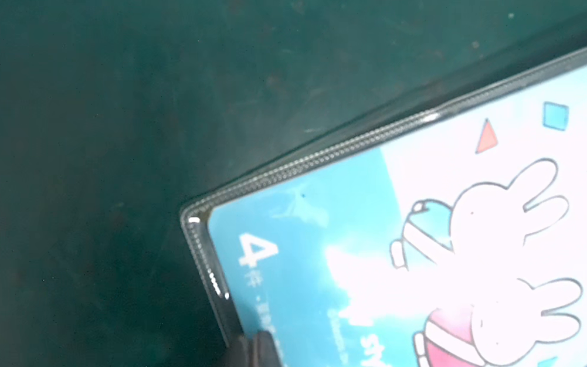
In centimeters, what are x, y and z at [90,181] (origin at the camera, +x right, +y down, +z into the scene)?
(-4.3, -0.1, 7.9)

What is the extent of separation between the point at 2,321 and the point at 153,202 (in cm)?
3.9

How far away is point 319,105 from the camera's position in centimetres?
9.2

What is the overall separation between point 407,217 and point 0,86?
0.094 meters

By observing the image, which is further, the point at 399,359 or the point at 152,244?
the point at 399,359

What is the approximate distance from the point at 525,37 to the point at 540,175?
34mm

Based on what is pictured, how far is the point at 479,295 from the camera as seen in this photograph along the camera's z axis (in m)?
0.112

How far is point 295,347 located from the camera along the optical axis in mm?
100

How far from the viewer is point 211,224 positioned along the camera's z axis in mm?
90

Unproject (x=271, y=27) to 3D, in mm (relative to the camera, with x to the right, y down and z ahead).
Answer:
(-5, -32, 84)

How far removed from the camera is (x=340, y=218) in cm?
9.9

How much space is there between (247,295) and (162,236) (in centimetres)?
2.4

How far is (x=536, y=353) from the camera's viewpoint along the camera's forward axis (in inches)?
4.76

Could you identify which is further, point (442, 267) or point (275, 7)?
point (442, 267)

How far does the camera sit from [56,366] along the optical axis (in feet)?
0.282

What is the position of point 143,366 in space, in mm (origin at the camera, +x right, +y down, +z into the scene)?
(-35, 40, 93)

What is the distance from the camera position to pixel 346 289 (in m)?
0.102

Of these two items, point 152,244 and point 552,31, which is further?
point 552,31

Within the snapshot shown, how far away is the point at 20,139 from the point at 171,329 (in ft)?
0.170

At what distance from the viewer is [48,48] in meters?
0.070

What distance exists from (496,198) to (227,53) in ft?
0.252
